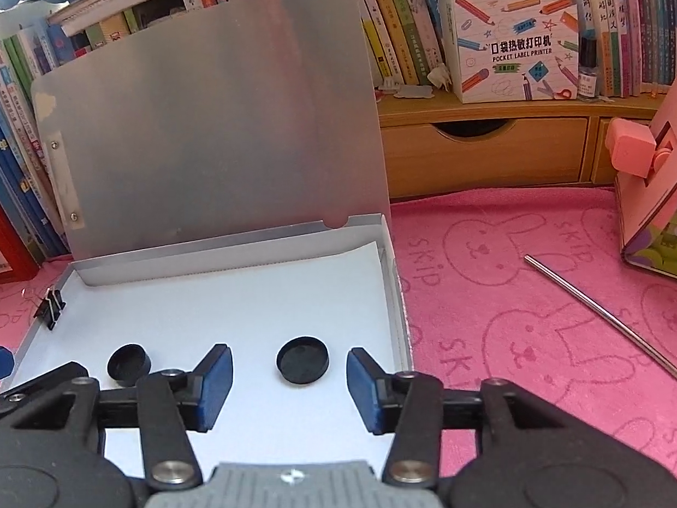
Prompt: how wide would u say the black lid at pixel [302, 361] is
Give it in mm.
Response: 33 millimetres

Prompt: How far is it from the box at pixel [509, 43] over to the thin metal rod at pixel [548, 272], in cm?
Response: 18.5 centimetres

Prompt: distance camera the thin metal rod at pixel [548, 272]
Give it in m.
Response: 0.260 metres

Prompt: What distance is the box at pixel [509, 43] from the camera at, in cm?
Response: 26.3 centimetres

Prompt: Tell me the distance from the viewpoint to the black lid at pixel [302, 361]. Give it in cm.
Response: 25.3 centimetres

